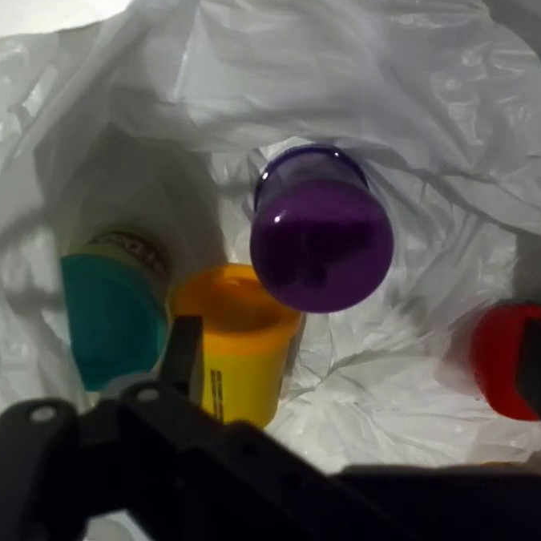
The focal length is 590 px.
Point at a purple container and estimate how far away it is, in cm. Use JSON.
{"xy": [322, 227], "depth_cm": 18.0}
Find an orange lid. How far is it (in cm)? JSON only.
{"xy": [251, 323], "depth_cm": 21.4}
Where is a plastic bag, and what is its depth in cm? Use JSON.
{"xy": [119, 121], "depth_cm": 21.7}
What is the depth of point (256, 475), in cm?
8.6
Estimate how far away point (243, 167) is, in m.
0.227
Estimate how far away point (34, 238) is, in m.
0.154
